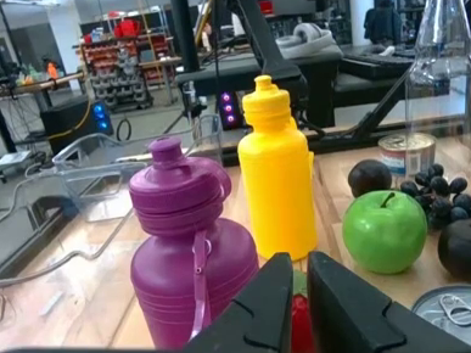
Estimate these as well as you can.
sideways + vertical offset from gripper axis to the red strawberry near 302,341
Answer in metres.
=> 0.018 metres right, then 0.141 metres down.
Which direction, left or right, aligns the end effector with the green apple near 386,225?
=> Right.
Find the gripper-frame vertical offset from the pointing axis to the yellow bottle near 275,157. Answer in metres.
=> 0.039 metres down.
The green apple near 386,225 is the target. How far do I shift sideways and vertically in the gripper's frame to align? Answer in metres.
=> 0.101 metres right, then 0.092 metres down.
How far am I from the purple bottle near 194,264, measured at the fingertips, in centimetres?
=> 9.9 centimetres.
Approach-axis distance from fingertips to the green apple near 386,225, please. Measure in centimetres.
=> 23.3 centimetres.
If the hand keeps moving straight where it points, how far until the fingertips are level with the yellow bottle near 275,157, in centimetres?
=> 27.7 centimetres.
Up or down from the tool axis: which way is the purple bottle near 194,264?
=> Down.
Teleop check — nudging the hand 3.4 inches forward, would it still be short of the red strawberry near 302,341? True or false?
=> True.
